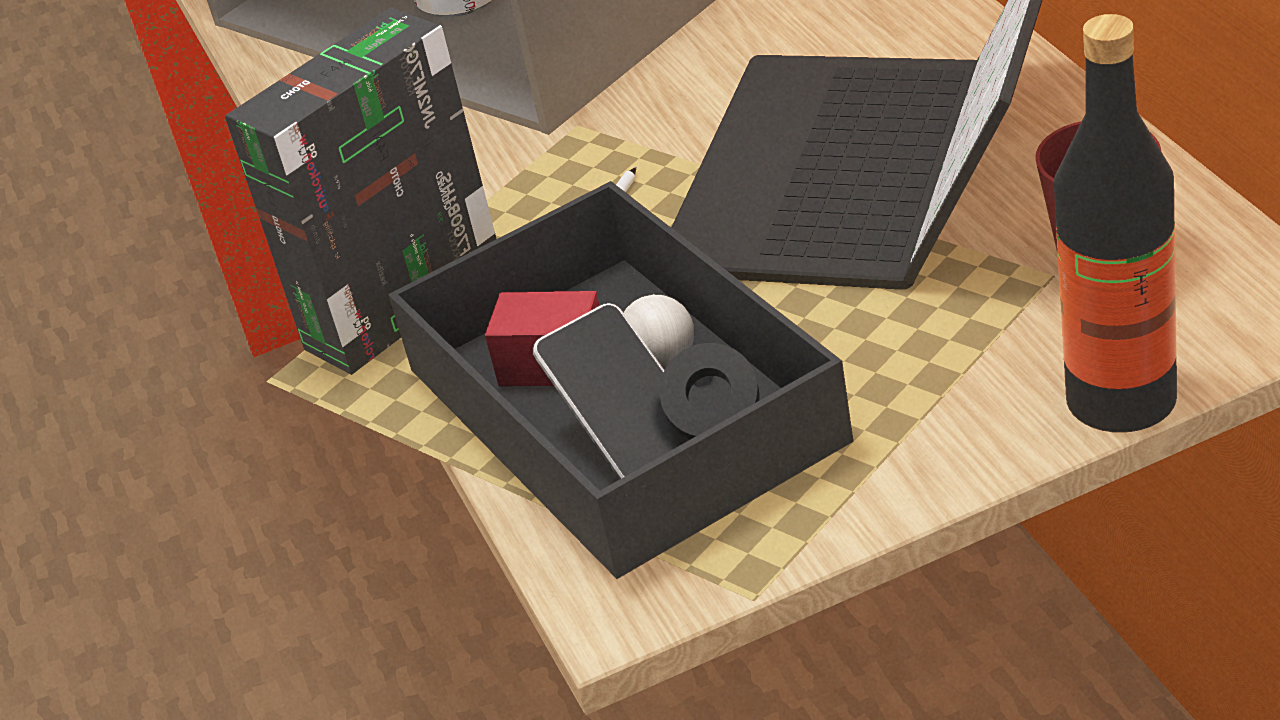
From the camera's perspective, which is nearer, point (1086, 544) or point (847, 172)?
point (847, 172)

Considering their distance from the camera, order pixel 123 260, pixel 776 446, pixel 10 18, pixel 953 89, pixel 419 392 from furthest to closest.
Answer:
pixel 10 18, pixel 123 260, pixel 953 89, pixel 419 392, pixel 776 446

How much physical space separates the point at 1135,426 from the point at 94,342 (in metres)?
2.235

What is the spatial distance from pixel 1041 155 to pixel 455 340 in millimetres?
464

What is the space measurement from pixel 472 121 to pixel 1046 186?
57.8 centimetres

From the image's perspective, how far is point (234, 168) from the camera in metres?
3.110

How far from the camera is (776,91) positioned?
1.880 metres

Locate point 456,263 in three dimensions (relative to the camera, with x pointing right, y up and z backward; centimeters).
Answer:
(-13.9, 7.3, -165.6)

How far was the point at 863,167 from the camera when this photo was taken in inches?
69.80

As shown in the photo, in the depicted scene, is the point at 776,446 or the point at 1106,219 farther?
the point at 776,446

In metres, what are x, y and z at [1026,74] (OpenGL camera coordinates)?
(0.328, 0.242, -1.859)

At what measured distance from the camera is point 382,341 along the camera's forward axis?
67.16 inches

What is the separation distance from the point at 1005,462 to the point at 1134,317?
137 millimetres

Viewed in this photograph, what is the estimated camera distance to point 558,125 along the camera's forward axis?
75.42 inches

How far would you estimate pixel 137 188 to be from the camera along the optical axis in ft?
12.191

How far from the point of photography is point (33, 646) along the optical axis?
289.2 cm

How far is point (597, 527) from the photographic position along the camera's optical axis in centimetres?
145.8

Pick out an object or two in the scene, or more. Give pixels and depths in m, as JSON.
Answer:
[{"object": "ball", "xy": [661, 326], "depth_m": 1.594}, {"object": "phone", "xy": [610, 387], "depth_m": 1.548}]
